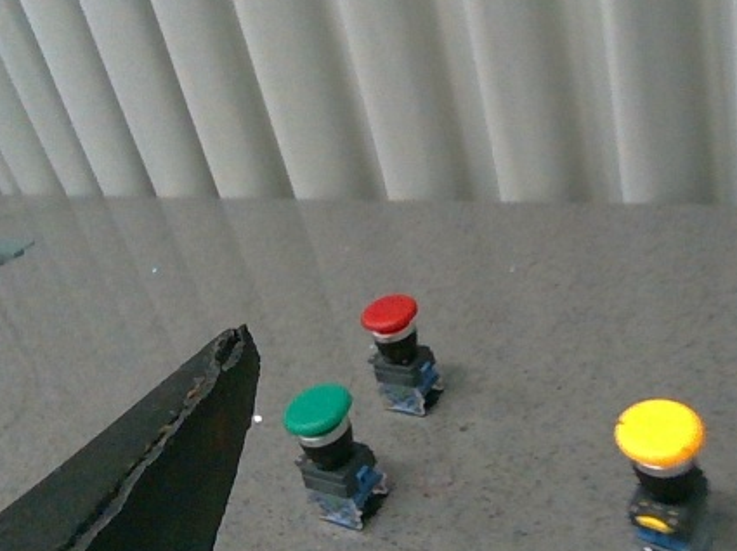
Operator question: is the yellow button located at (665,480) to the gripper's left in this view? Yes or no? No
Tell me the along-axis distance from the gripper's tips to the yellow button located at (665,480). I'd say 12.5 cm.
